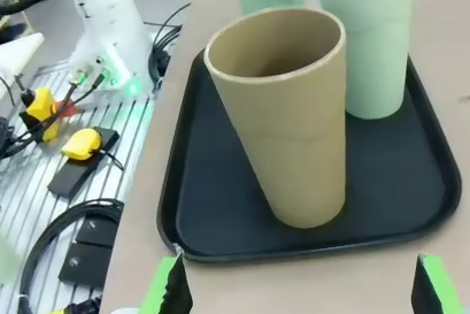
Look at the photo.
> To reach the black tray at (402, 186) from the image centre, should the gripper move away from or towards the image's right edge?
towards
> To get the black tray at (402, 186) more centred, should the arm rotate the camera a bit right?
yes
